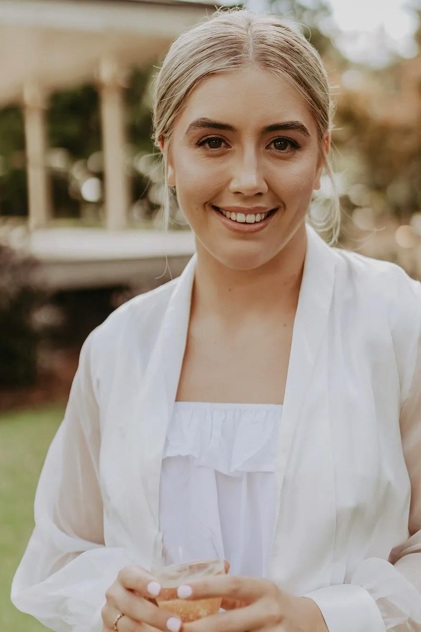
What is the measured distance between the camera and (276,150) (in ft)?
5.41

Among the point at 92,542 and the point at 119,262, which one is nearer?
the point at 92,542

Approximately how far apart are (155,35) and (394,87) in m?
14.5

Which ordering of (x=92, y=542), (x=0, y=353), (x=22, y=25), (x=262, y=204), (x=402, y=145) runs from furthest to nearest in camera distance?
(x=402, y=145), (x=22, y=25), (x=0, y=353), (x=92, y=542), (x=262, y=204)

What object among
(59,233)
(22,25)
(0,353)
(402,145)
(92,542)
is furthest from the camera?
(402,145)

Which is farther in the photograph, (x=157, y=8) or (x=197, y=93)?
(x=157, y=8)

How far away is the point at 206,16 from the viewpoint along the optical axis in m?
1.82

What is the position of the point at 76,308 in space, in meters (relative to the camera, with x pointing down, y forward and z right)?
(-0.11, 12.82, -1.92)

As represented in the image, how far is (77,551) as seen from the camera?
6.08 ft

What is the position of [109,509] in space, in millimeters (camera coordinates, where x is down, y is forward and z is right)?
(385, 1777, -202)

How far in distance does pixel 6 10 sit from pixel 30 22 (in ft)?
1.29

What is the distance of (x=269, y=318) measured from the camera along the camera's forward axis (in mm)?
1828

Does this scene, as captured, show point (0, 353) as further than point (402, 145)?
No

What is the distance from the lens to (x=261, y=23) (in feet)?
5.51

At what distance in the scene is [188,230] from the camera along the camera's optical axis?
14.8 m

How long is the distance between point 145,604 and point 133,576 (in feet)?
0.16

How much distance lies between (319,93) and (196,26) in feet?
0.91

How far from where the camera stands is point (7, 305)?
371 inches

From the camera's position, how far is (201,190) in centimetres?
167

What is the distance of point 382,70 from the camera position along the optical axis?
27.3 m

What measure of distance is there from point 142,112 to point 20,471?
62.2 feet

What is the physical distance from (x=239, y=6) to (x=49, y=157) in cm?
2401

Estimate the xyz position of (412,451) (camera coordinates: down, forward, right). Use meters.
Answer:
(0.26, 1.67, 0.38)
